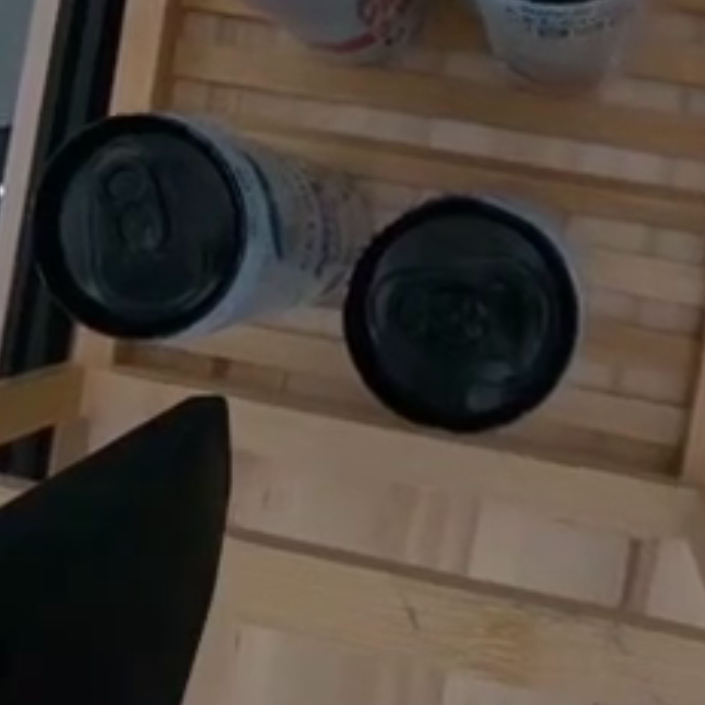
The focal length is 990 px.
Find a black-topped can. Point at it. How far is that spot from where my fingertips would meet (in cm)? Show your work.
Where the fingertips would meet: at (531, 457), depth ≈ 11.0 cm
Black-topped can: at (465, 300), depth ≈ 22.8 cm
Ahead = object depth − fingertip depth = 22.8 − 11.0 = 11.8 cm
Right of the fingertips ≈ -0.4 cm
Down from the fingertips ≈ -1.5 cm
Total distance = √(ahead² + right² + down²) = √(11.8² + (-0.4)² + (-1.5)²) = 11.9 cm
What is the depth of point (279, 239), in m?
0.255
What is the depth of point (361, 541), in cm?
39.6
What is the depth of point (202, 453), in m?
0.092
